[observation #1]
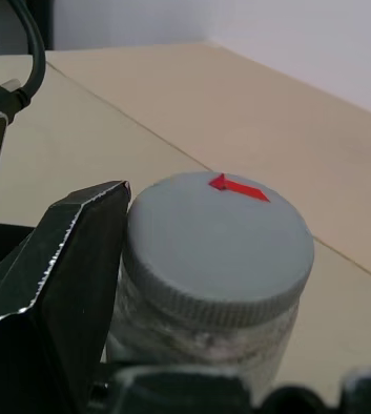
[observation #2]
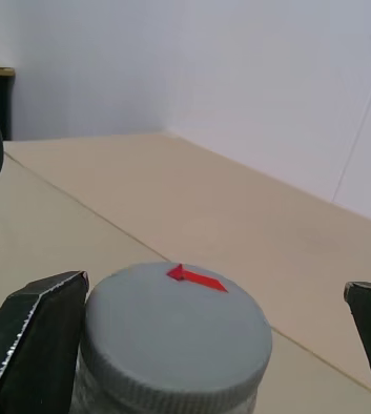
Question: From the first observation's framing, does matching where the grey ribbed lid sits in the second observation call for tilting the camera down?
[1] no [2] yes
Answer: [1]

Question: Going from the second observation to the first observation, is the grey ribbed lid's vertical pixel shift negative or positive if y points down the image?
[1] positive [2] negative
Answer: [2]

